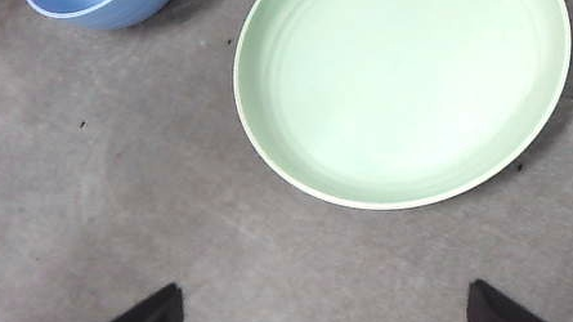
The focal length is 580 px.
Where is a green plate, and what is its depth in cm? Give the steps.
Location: (401, 61)
Edges: (236, 59), (568, 59)
Span in the image = 568 - 236 = 332 px
Actual span ≈ 19.7 cm
Depth = focal length · actual span / span in the image = 580 · 19.7 / 332 = 34.4 cm
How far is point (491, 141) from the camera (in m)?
0.330
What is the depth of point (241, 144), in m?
0.381
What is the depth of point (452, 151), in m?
0.337
